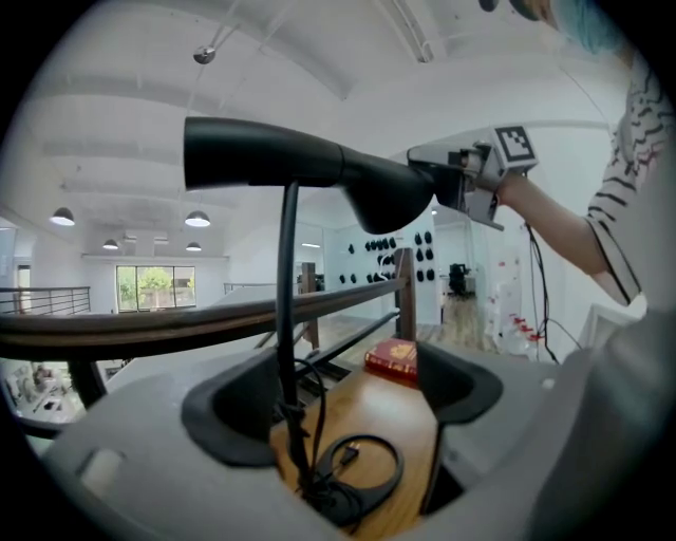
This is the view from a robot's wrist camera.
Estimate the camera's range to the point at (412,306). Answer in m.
1.400 meters

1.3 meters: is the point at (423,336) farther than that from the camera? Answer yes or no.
yes

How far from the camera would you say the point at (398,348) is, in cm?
58.3 centimeters

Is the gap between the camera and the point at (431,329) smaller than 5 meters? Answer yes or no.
yes

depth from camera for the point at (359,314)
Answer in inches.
159.8 inches

